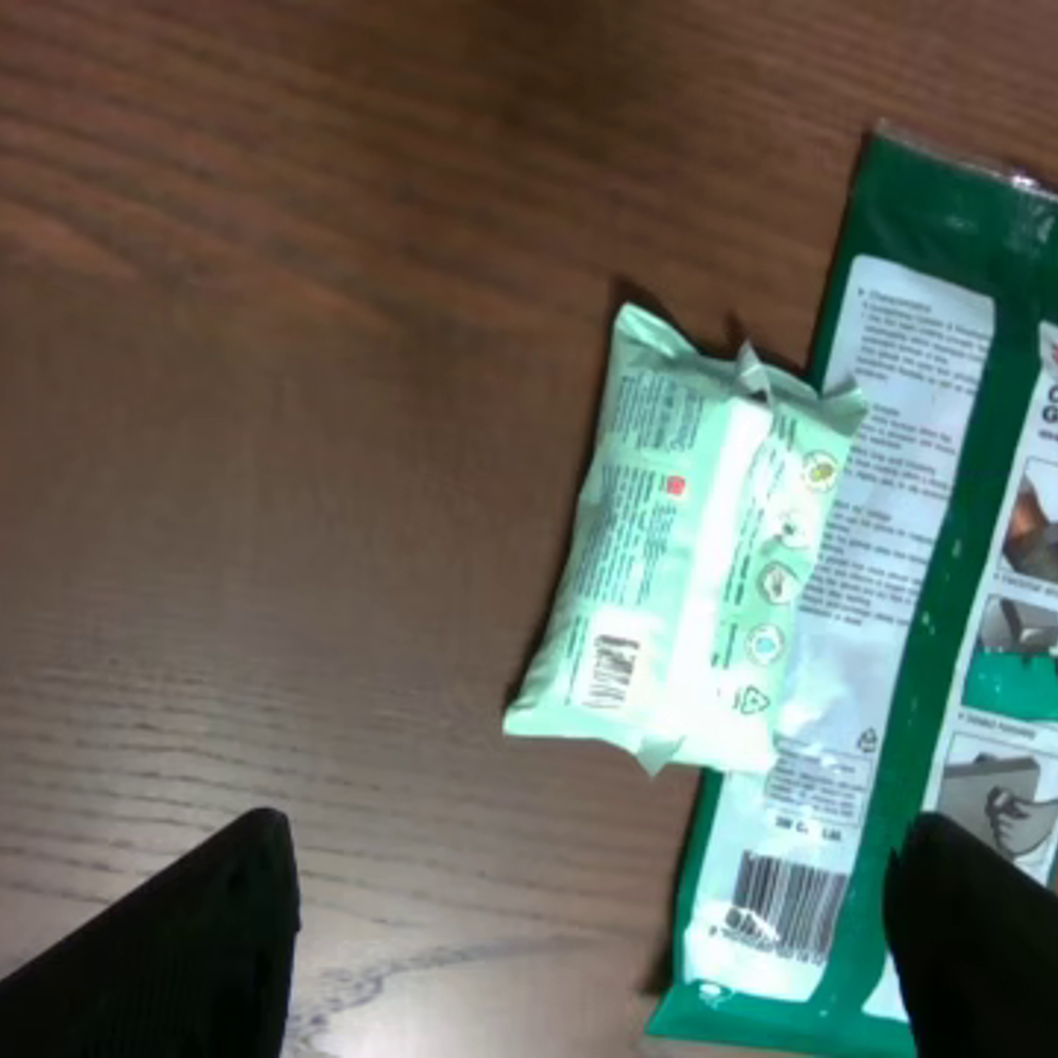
The physical width of the barcode @ (786, 909) comes out to 3.5 centimetres.
Seen from the camera, the barcode @ (786, 909) lies at a depth of 30.6 centimetres.
Between the barcode @ (786, 909) and the package @ (718, 456), the distance is 14.8 centimetres.
